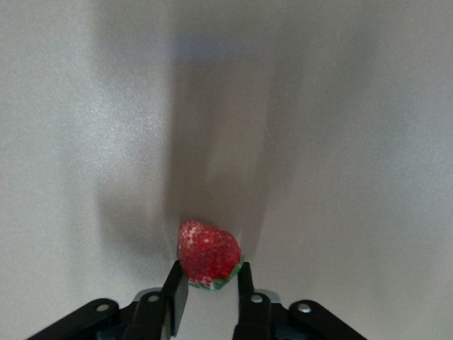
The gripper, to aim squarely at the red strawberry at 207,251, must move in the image up.
